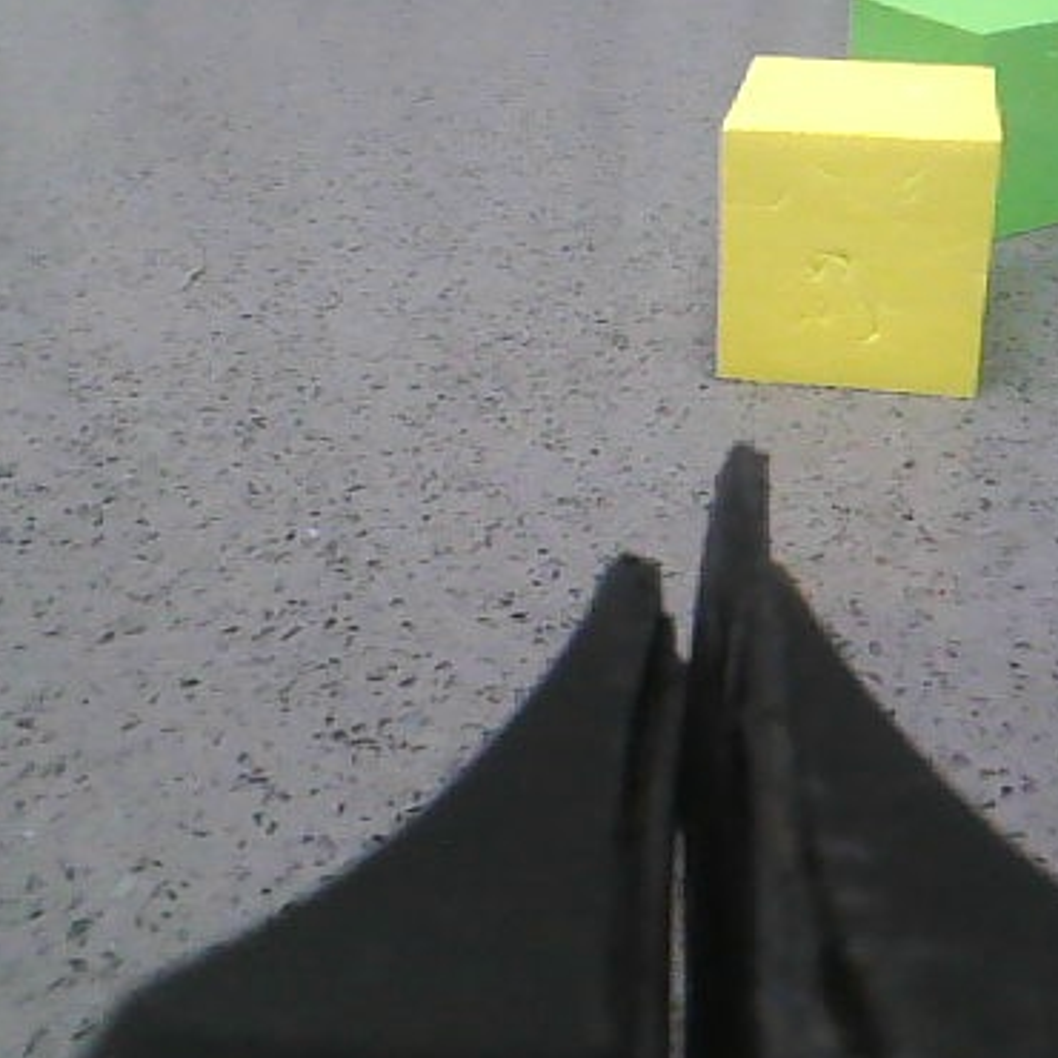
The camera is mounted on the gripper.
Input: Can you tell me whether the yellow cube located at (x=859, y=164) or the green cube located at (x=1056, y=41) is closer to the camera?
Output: The yellow cube is closest.
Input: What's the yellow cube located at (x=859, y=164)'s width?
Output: 0.059 meters wide.
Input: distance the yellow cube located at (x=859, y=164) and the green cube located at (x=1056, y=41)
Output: About 0.119 meters apart.
